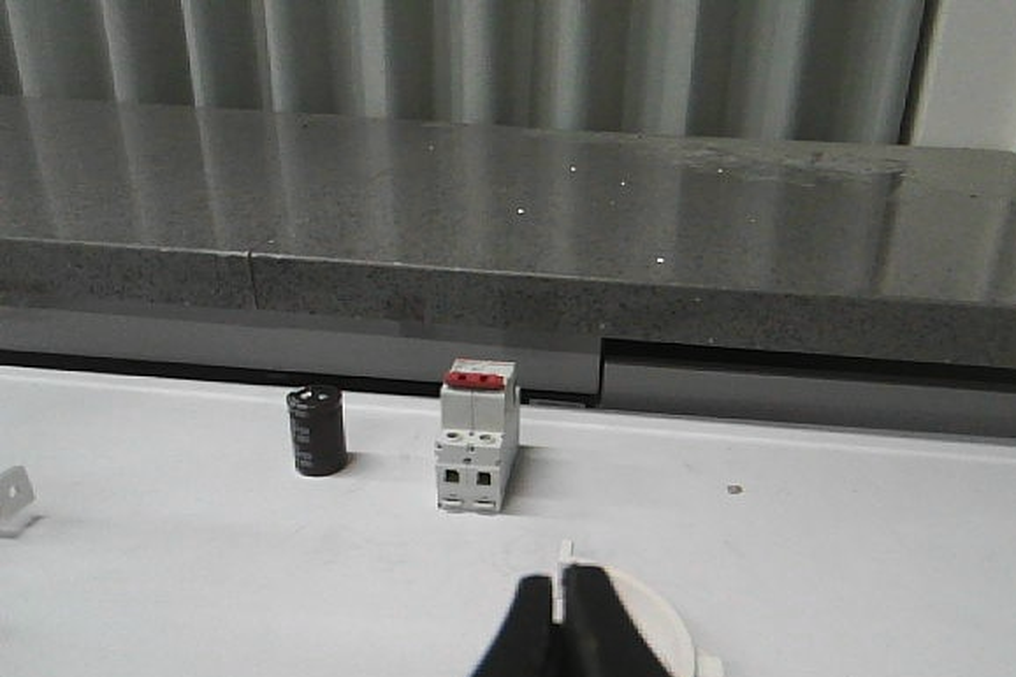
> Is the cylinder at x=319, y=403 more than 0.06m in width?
No
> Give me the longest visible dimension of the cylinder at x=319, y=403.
0.053m
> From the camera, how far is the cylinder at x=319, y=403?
0.492m
